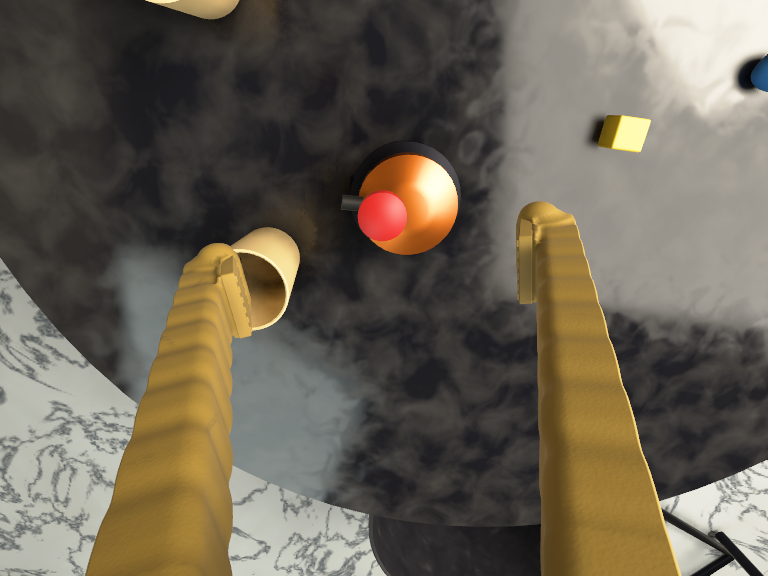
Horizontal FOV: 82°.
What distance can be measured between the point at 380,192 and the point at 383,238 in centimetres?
3.3

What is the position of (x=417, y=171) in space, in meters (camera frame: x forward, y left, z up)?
(0.350, -0.027, 0.093)

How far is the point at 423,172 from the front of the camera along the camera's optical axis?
35.1cm

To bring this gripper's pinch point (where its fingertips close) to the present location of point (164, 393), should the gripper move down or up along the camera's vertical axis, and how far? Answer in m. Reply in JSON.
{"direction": "down", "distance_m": 0.043}

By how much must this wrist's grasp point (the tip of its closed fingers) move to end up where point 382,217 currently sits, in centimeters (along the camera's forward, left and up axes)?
(8.0, -0.2, 3.5)

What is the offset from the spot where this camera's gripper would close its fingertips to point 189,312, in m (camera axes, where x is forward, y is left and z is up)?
(-0.070, 0.070, -0.025)

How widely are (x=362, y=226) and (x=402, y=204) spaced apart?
33 mm

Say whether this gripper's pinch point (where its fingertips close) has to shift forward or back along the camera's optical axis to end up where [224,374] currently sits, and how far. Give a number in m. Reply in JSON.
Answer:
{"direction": "back", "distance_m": 0.082}

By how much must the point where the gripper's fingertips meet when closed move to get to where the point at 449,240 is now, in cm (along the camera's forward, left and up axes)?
(19.7, -6.7, 3.1)

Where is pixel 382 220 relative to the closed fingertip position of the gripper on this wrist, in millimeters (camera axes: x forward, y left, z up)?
(81, -2, 33)

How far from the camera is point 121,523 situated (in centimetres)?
7.9

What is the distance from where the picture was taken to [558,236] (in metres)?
0.189

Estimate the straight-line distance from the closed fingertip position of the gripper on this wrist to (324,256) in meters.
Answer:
0.210

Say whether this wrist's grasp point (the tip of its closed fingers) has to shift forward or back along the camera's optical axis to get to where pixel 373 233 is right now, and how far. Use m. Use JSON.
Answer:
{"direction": "forward", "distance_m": 0.087}

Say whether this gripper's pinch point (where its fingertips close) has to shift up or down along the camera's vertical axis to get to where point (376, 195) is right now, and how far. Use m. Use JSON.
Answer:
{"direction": "up", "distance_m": 0.050}

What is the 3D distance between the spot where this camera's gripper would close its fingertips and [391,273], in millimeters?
210

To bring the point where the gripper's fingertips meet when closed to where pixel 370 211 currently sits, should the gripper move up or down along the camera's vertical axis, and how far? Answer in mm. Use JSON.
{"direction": "up", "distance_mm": 39}

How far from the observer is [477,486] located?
55.2 cm

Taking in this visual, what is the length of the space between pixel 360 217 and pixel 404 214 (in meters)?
0.032

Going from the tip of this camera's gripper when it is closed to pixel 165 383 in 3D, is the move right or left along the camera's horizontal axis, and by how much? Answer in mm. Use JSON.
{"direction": "left", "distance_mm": 58}
